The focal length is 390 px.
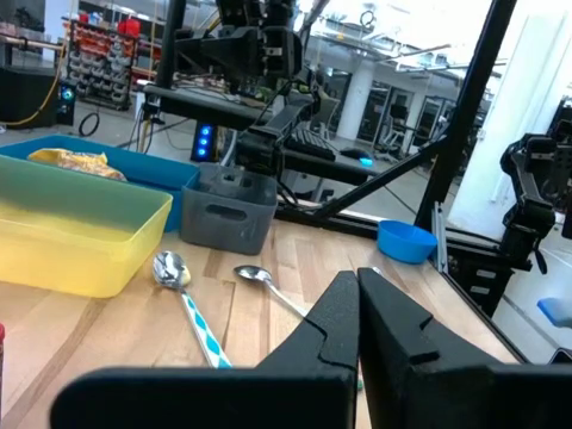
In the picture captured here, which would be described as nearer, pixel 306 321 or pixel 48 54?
pixel 306 321

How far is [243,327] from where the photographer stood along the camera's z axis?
410 millimetres

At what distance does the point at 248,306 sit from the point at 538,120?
3566 mm

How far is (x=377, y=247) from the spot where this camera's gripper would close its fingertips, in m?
0.651

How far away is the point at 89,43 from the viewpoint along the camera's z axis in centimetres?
407.6

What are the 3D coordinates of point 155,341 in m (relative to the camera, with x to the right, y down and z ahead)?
(-0.118, 0.116, 0.360)

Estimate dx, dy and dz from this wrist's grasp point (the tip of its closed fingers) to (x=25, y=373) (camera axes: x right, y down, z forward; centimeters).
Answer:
(-21.1, 9.8, 19.0)

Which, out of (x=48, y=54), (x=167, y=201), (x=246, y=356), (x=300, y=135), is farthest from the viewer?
(x=48, y=54)

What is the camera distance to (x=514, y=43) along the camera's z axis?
10.075 ft

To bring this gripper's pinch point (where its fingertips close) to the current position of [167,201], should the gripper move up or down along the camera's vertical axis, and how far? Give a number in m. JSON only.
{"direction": "up", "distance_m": 0.037}

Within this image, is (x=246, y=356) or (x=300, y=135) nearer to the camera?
(x=246, y=356)

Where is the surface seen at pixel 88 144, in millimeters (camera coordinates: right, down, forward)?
(-347, -123, 712)

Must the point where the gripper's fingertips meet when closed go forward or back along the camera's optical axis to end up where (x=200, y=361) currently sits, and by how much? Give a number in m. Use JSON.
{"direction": "forward", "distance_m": 0.238}

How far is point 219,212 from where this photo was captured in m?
0.558

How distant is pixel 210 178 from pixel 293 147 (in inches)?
20.71

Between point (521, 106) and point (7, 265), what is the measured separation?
12.013ft

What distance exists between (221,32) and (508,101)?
3358 mm

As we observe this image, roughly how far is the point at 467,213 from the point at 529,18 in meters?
1.696

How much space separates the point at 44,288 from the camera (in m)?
0.397

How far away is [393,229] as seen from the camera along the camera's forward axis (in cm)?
77.1

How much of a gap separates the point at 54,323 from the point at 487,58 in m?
0.767

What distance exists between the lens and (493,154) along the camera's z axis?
10.813 feet

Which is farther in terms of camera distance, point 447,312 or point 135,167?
point 135,167

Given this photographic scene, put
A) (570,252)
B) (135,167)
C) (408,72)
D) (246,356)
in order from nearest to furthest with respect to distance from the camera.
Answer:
(246,356) → (135,167) → (570,252) → (408,72)

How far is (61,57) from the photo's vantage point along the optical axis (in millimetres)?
4013

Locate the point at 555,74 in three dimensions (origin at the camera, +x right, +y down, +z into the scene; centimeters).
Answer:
(221.1, -115.0, 297.3)

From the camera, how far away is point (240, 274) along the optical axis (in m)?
0.507
